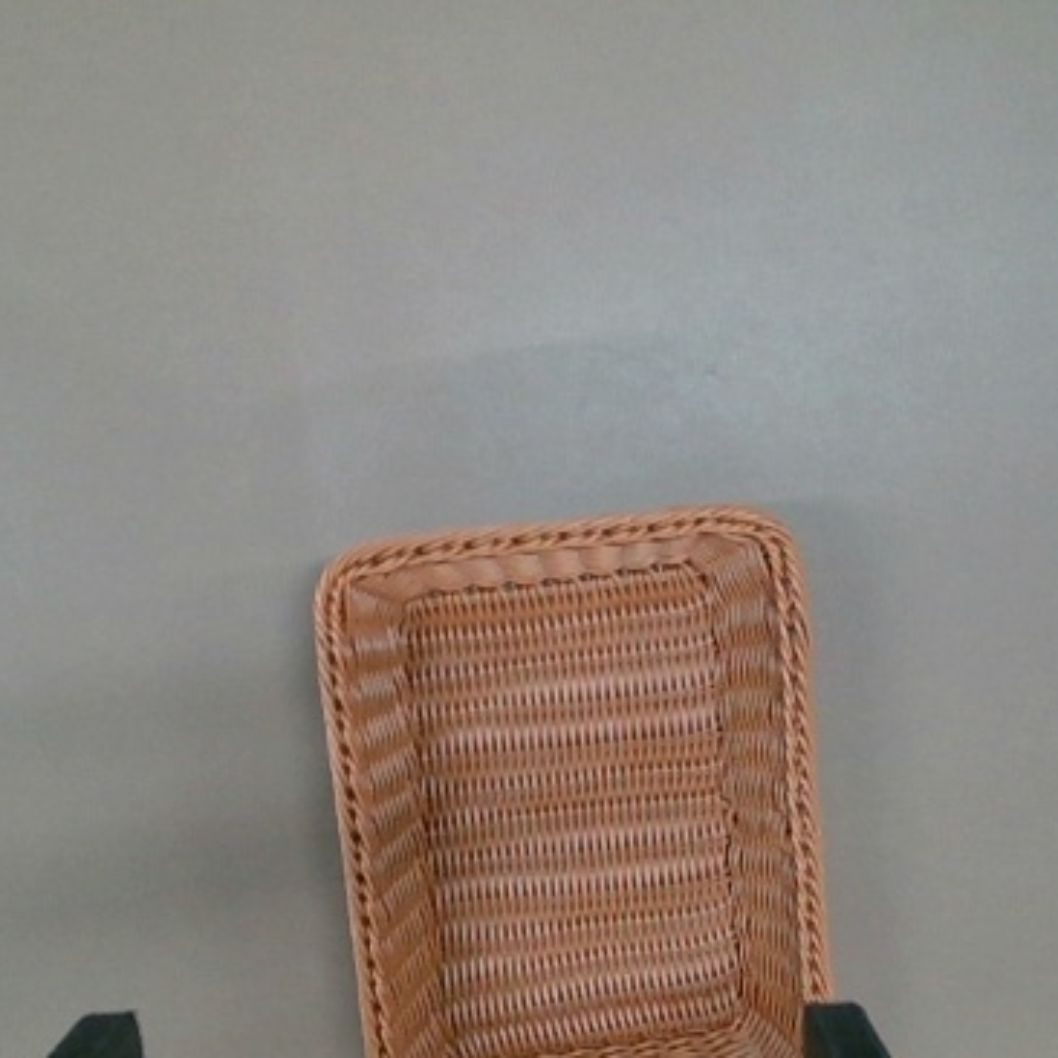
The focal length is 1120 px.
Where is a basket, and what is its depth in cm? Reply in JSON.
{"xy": [573, 715], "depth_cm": 62.5}
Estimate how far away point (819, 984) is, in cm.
58.8
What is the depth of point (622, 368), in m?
0.60
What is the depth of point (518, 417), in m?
0.61
